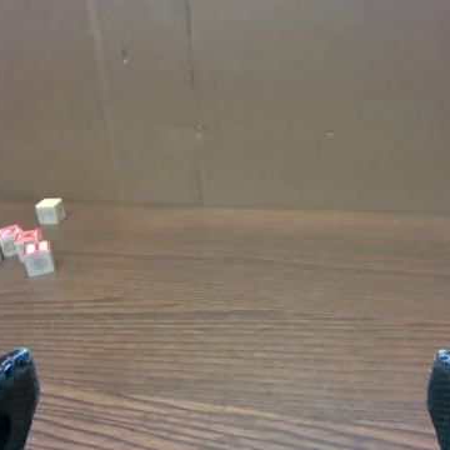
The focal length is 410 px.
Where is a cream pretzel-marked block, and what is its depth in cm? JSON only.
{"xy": [38, 255], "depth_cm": 47.9}
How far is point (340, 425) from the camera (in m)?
0.288
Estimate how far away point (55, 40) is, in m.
0.586
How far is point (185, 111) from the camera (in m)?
0.596
